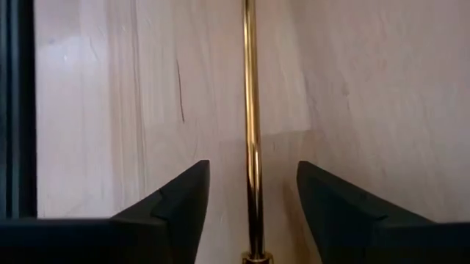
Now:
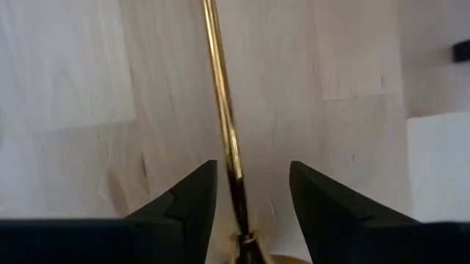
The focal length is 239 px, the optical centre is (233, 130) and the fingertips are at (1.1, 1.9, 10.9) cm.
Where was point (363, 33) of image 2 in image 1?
out of view
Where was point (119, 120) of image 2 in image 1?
[295, 130]
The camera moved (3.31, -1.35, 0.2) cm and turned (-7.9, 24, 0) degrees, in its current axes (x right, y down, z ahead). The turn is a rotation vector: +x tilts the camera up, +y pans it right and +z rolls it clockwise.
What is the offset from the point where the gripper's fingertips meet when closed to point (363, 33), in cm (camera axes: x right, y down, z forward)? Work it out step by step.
Match in image 1: out of view, so can't triangulate
Depth ≈ 12.6 cm
Right of the camera = (x - centre x) * depth / focal length = (363 - 233) * 12.6 / 239 = 6.9 cm
Down from the camera = (y - centre y) * depth / focal length = (33 - 130) * 12.6 / 239 = -5.1 cm
Offset = (right, down, depth) - fingertips = (6.9, -5.1, 12.6) - (1.1, 1.9, 10.9) = (5.8, -7.0, 1.7) cm
Would the fingertips close on that exact spot? no
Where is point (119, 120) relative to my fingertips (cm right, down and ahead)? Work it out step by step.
Match in image 1: (295, 130)
Lens distortion: small
With the camera's turn undone = (295, 130) rotated by (7.9, -24, 0) degrees = (193, 97)
Parallax in x = 193 - 119 = 74 px
Pixels from centre = 193 - 233 = -40 px
Depth = (focal length * move right - pixels from centre * move ahead) / parallax = (239 * 3.31 - (-40) * 0.2) / 74 = (791.09 - (-8)) / 74 = 799.09 / 74 = 10.8 cm
Right of the camera = (x - centre x) * depth / focal length = (119 - 233) * 10.8 / 239 = -5.2 cm
Down from the camera = (y - centre y) * depth / focal length = (120 - 130) * 10.8 / 239 = -0.5 cm
Offset = (right, down, depth) - fingertips = (-5.2, -0.5, 10.8) - (1.1, 1.9, 10.9) = (-6.3, -2.4, -0.1) cm
Would the fingertips close on that exact spot? no
